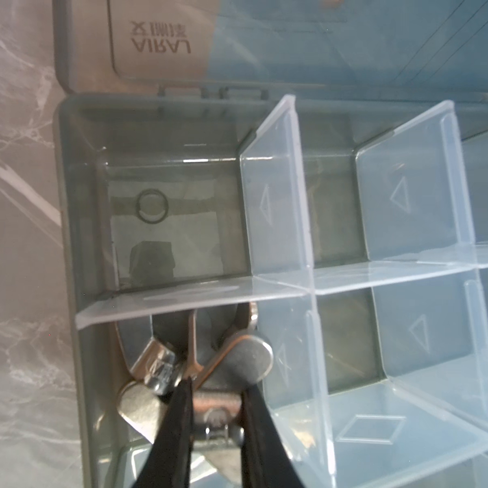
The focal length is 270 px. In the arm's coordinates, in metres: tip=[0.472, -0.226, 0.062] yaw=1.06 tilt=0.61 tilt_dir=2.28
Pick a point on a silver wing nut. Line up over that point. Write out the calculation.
Silver wing nut: at (214, 401)
Spot straight below the gripper: (214, 397)
Gap right in the picture ≈ -0.002 m
Gap up in the picture ≈ 0.003 m
Picture right, in the arm's axes = (cos(yaw), sin(yaw)) = (cos(1.06), sin(1.06)) = (0.489, 0.872)
Picture up, in the arm's axes = (-sin(yaw), cos(yaw)) = (-0.872, 0.489)
Move = gap right * picture right + gap up * picture up = -0.002 * (0.489, 0.872) + 0.003 * (-0.872, 0.489) = (-0.004, 0.000) m
New position = tip + move = (0.472, -0.226) + (-0.004, 0.000) = (0.468, -0.226) m
Distance to move = sqrt((-0.004)^2 + 0.000^2) = 0.004 m
Lined up before moving (within 0.02 m)? 0.004 < 0.02, so yes
